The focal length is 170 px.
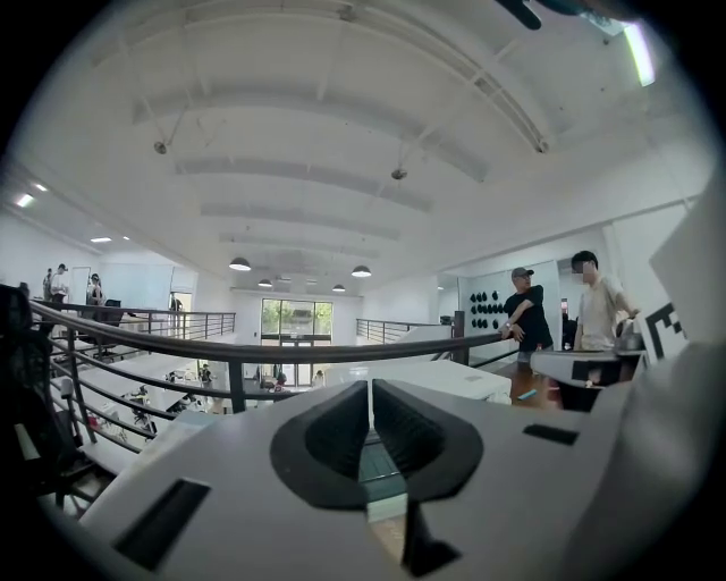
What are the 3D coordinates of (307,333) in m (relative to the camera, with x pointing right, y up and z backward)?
(-2.180, -1.524, -6.159)

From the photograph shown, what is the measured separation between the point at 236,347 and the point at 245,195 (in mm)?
4003

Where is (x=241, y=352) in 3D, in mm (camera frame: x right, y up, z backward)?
(-524, -251, -604)

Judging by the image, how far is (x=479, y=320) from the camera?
4.118 meters

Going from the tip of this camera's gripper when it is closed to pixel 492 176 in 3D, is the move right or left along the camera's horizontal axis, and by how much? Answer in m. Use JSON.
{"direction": "right", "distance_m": 2.098}

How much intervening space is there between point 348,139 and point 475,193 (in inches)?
91.46

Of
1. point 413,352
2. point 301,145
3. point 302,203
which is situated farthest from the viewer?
point 302,203

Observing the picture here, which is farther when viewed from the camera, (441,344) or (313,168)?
(313,168)

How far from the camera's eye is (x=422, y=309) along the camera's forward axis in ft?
13.572

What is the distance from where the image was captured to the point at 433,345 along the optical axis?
38.63 inches

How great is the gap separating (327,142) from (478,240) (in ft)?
9.514

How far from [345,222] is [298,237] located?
1.604 meters

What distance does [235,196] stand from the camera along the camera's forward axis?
9.803 feet

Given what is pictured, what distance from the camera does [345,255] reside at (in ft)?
19.195

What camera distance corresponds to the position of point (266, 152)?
2107 mm

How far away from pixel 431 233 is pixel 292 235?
3.863 meters

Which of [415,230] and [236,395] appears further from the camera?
[415,230]

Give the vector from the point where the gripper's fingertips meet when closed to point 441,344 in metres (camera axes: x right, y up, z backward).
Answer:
(0.472, -0.275, -0.896)

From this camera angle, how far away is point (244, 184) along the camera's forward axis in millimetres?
2698

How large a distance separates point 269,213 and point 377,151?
116.52 inches

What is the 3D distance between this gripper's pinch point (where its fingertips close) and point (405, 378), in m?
0.356

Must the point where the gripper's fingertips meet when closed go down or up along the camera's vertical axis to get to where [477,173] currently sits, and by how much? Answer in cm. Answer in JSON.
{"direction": "up", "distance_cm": 206.9}

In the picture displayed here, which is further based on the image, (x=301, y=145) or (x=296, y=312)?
(x=296, y=312)

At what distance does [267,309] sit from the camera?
585.9 cm

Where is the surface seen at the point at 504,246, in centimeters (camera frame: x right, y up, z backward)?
(205.0, 68.2, -208.5)

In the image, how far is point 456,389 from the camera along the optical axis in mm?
315

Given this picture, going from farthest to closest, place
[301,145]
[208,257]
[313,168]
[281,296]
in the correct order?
[281,296]
[208,257]
[313,168]
[301,145]
